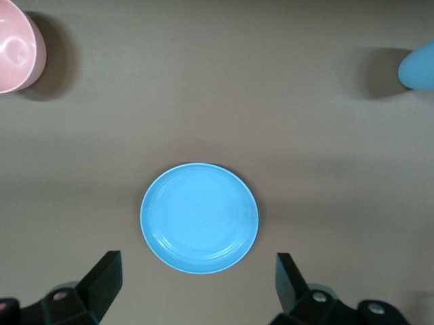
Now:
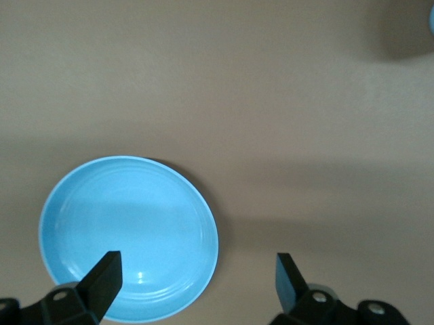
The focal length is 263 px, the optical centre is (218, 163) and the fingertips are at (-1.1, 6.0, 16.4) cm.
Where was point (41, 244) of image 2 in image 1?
[141, 221]
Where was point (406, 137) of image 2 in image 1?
[383, 148]
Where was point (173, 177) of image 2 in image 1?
[227, 175]
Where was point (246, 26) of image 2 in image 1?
[276, 76]
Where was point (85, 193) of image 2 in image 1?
[168, 187]
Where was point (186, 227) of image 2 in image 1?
[235, 209]
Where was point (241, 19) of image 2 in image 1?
[273, 71]
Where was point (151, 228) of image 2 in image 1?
[211, 210]
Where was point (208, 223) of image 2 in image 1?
[251, 205]
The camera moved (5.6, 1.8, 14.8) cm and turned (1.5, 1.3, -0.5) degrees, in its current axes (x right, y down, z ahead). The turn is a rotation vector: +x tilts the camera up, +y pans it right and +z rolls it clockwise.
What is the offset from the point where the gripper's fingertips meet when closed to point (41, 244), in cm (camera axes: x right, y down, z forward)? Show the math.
In image 1: (141, 221)
Lens distortion: small
Corrected for the turn = (141, 221) rotated by (-1.5, -1.3, 0.5) degrees = (133, 228)
Parallax in x = 133 - 41 = 92 px
Pixels from centre = 133 - 218 = -85 px
Depth = (focal length * move right - pixels from centre * move ahead) / parallax = (263 * 5.6 - (-85) * 14.8) / 92 = (1472.8 - (-1258)) / 92 = 2730.8 / 92 = 29.7 cm
Right of the camera: about -20.3 cm
Down from the camera: about 9.3 cm
Offset = (right, down, depth) - fingertips = (-20.3, 9.3, 29.7) - (-1.1, 6.0, 16.4) = (-19.2, 3.3, 13.3) cm
If I closed now, would that point be between the fingertips? no
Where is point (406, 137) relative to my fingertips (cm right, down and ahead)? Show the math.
In image 1: (383, 148)
Lens distortion: small
Corrected for the turn = (383, 148) rotated by (-1.5, -1.3, 0.5) degrees = (375, 156)
Parallax in x = 375 - 406 = -31 px
Pixels from centre = 375 - 218 = 157 px
Depth = (focal length * move right - pixels from centre * move ahead) / parallax = (263 * 5.6 - 157 * 14.8) / (-31) = (1472.8 - 2323.6) / (-31) = -850.8 / (-31) = 27.4 cm
Right of the camera: about 19.8 cm
Down from the camera: about -2.8 cm
Offset = (right, down, depth) - fingertips = (19.8, -2.8, 27.4) - (-1.1, 6.0, 16.4) = (20.9, -8.8, 11.0) cm
If I closed now, would that point be between the fingertips? no
